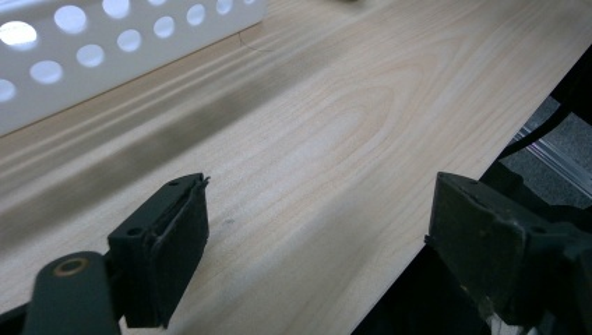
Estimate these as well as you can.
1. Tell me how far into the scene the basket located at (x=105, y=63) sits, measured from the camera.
11.6 cm.
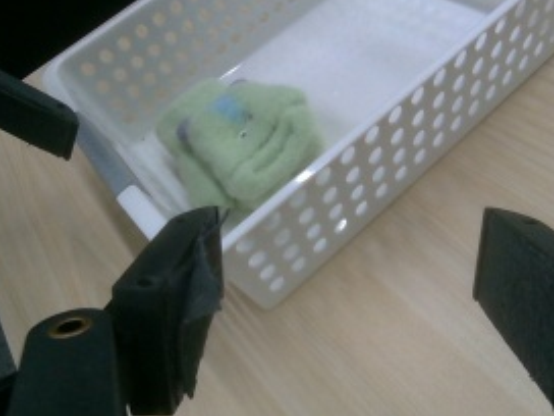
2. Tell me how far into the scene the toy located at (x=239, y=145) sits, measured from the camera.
25.0 cm.
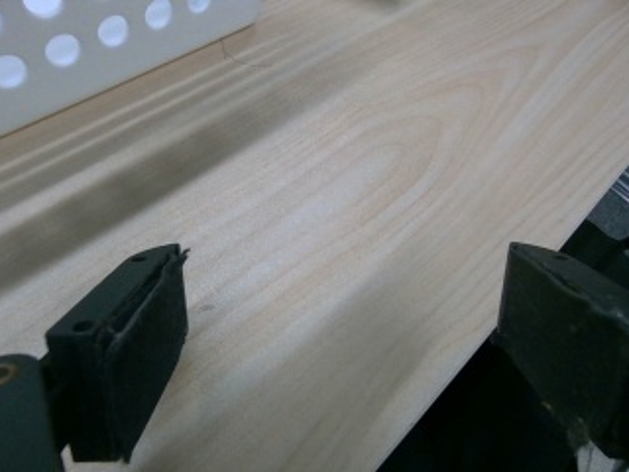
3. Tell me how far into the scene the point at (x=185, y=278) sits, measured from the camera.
11.5 cm.
